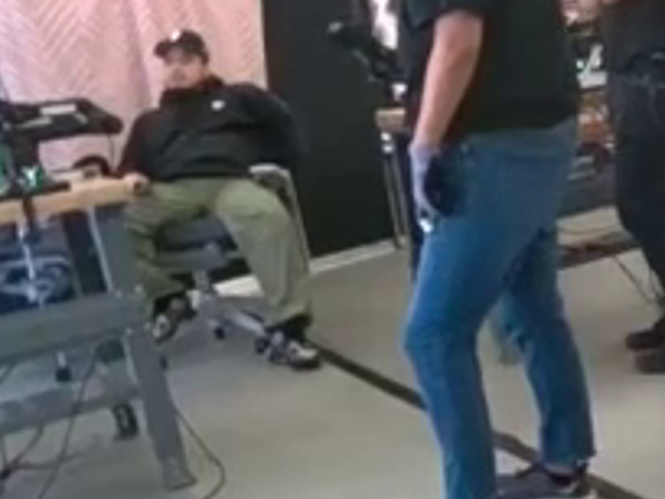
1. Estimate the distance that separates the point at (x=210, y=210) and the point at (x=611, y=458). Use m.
1.68 m
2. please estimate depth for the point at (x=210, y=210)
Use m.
3.72 m
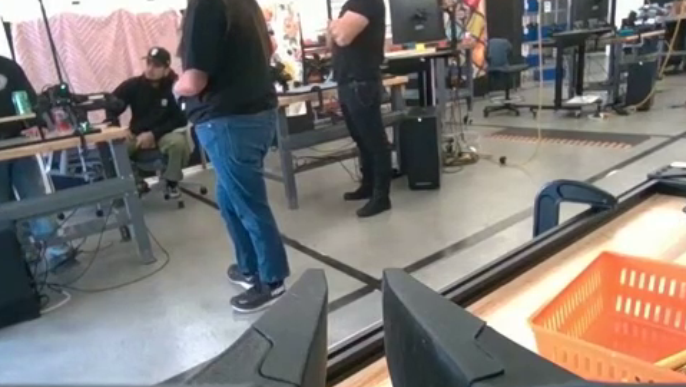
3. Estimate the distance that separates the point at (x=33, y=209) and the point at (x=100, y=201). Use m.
0.34 m
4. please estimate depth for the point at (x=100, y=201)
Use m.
2.49 m
